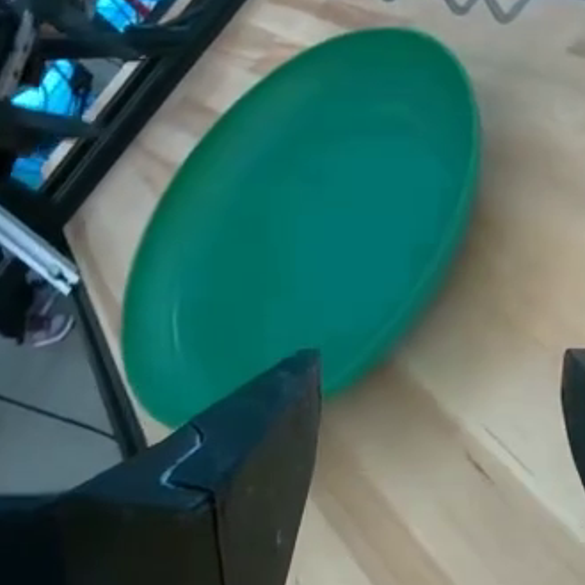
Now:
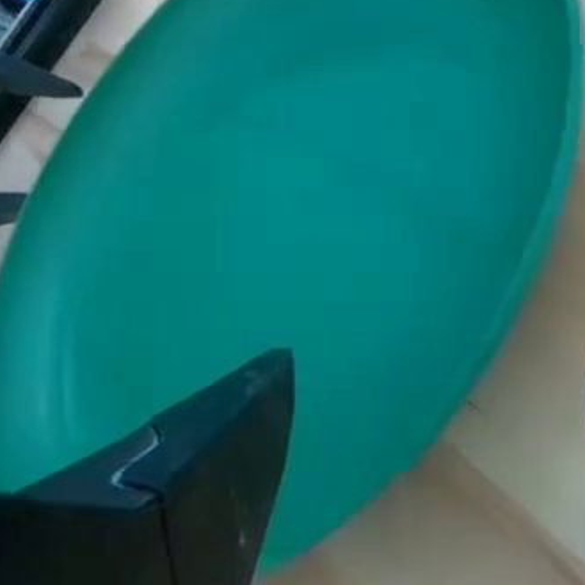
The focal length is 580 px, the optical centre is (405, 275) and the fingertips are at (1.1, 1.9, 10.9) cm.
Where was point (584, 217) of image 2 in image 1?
[480, 239]
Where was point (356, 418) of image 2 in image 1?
[354, 349]
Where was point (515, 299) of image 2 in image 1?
[428, 278]
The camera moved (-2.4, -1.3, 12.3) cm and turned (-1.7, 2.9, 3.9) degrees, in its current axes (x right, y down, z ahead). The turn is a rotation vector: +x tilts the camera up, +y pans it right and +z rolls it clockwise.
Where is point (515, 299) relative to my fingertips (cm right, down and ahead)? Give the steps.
Match in image 1: (428, 278)
Lens distortion: small
Without the rotation = (428, 278) rotated by (1.7, -2.9, -3.9) degrees = (398, 260)
Parallax in x = 398 - 515 = -117 px
Pixels from centre = 398 - 405 = -7 px
Depth = (focal length × move right - pixels from centre × move ahead) / parallax = (580 × (-2.4) - (-7) × 12.3) / (-117) = (-1392 - (-86.1)) / (-117) = -1305.9 / (-117) = 11.2 cm
Right of the camera = (x - centre x) × depth / focal length = (515 - 405) × 11.2 / 580 = 2.1 cm
Down from the camera = (y - centre y) × depth / focal length = (299 - 275) × 11.2 / 580 = 0.5 cm
Offset = (right, down, depth) - fingertips = (2.1, 0.5, 11.2) - (1.1, 1.9, 10.9) = (1.0, -1.4, 0.3) cm
Between the fingers? maybe
